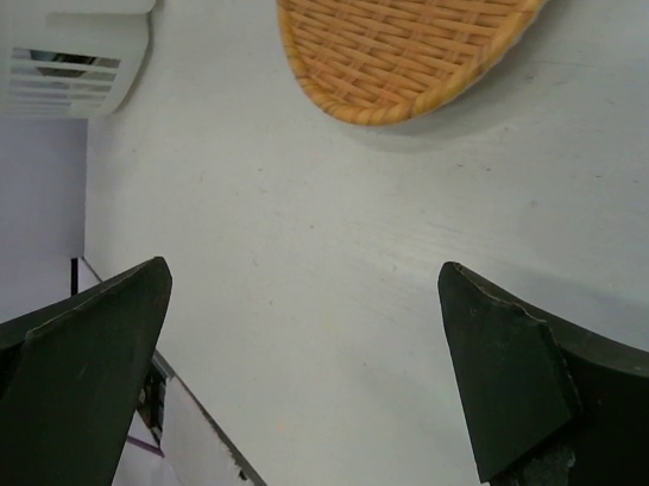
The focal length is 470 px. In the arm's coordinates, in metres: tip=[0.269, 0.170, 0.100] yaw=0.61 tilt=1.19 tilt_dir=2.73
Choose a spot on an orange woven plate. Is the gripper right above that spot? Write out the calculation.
Orange woven plate: at (417, 12)
Where the gripper would land: (461, 263)
Error right in the image ≈ -0.011 m
Error up in the image ≈ 0.109 m
Image right, in the arm's axes = (cos(yaw), sin(yaw)) = (cos(0.61), sin(0.61)) = (0.820, 0.573)
Image up, in the arm's axes = (-sin(yaw), cos(yaw)) = (-0.573, 0.820)
Move = error right × image right + error up × image up = -0.011 × (0.820, 0.573) + 0.109 × (-0.573, 0.820) = (-0.071, 0.083) m
Goal = tip + move = (0.269, 0.170) + (-0.071, 0.083) = (0.198, 0.253) m
Distance to move = √((-0.071)² + 0.083²) = 0.109 m
Lined up (within 0.02 m)? 0.109 ≥ 0.02, so no
